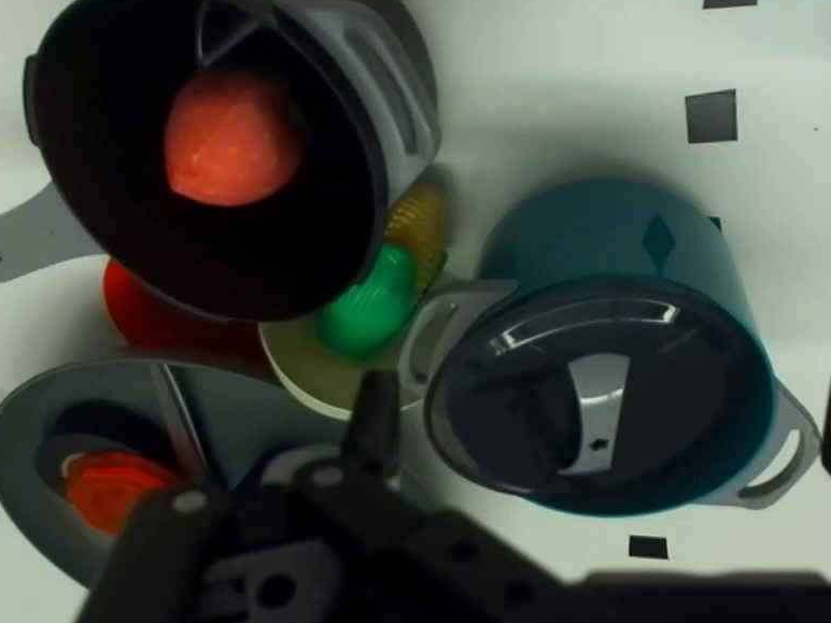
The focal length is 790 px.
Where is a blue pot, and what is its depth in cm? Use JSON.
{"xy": [611, 409], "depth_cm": 25.4}
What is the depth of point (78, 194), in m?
0.264
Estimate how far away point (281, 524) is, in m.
0.113
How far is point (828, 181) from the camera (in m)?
0.301
